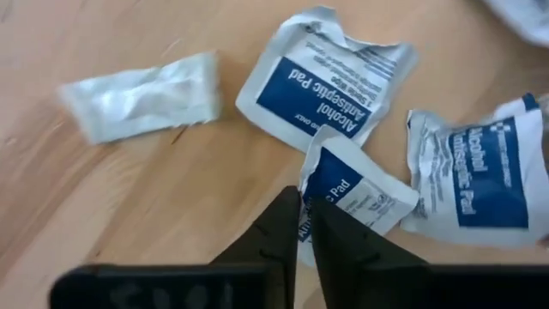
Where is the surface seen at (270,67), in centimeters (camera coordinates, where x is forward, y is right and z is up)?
(7.8, -0.2, 2.5)

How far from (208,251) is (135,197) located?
0.098 ft

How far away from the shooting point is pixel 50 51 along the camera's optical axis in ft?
0.250

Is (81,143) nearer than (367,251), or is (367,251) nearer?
(367,251)

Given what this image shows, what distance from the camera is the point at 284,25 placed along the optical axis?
75 millimetres

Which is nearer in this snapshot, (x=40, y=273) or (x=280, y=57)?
(x=280, y=57)

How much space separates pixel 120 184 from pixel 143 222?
0.58 inches

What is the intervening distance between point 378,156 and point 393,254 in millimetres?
31

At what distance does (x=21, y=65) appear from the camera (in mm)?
77

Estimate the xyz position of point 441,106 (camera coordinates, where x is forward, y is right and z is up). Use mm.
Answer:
(80, 48, 15)

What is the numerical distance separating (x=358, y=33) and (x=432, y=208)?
59mm

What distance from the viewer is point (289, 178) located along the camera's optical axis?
3.45 inches

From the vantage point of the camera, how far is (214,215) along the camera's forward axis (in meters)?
0.091

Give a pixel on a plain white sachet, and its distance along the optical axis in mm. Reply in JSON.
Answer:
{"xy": [141, 94], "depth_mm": 78}

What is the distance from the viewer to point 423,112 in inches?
3.14

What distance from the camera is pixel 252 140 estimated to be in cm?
8.4

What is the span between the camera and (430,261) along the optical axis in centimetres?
9.8
